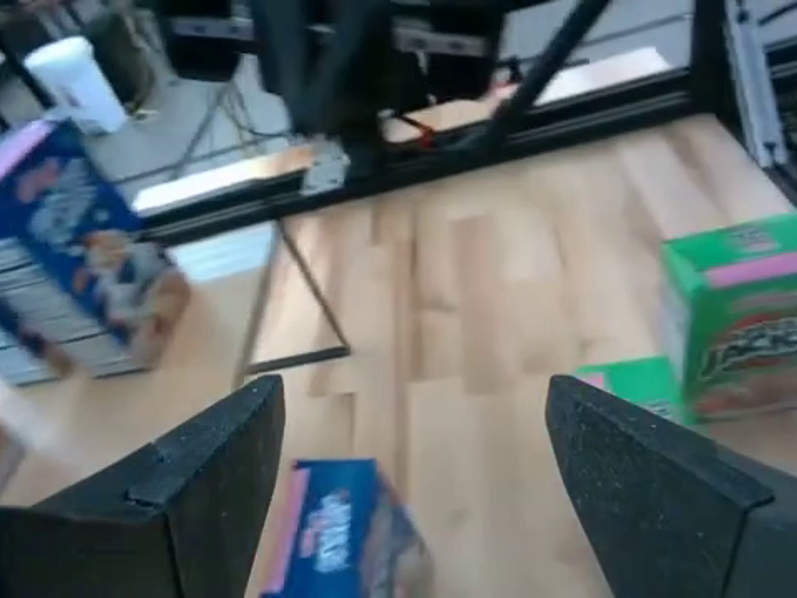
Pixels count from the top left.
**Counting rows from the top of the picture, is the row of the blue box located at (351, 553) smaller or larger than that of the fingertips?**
The row number is larger for the blue box located at (351, 553).

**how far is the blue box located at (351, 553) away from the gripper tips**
My estimate: 0.137 m.

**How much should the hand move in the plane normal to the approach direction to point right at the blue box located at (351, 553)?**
Shift 0.017 m to the left and 0.114 m down.

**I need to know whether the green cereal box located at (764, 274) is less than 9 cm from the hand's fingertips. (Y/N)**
N

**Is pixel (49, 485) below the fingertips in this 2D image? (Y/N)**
Y.

